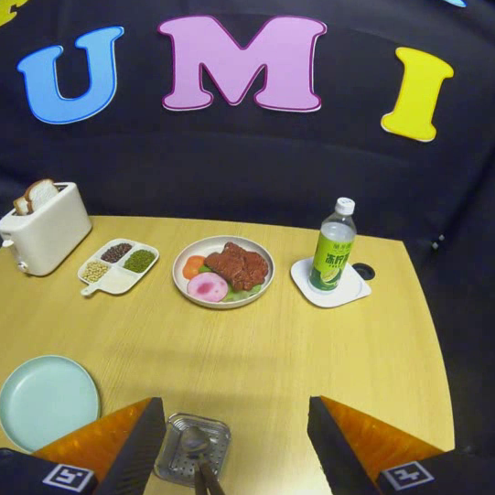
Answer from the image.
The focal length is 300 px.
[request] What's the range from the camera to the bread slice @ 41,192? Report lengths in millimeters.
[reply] 561
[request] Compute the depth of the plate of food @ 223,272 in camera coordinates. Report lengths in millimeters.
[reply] 579
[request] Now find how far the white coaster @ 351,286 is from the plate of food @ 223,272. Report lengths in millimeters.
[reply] 254
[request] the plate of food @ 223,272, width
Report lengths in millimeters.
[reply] 203
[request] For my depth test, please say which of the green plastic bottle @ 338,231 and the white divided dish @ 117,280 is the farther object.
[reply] white divided dish
